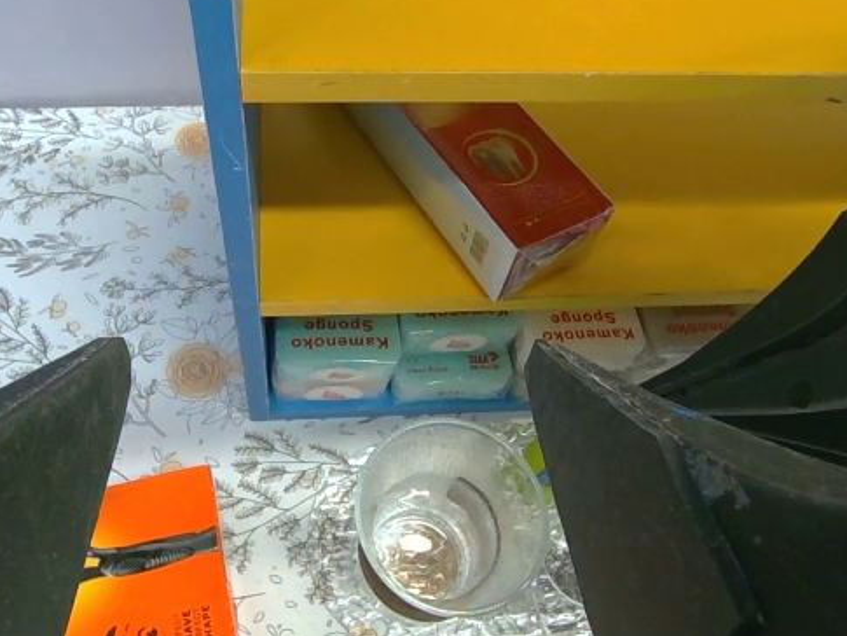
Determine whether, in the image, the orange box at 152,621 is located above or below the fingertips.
below
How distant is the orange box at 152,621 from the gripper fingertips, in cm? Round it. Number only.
26
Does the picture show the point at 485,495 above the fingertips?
no
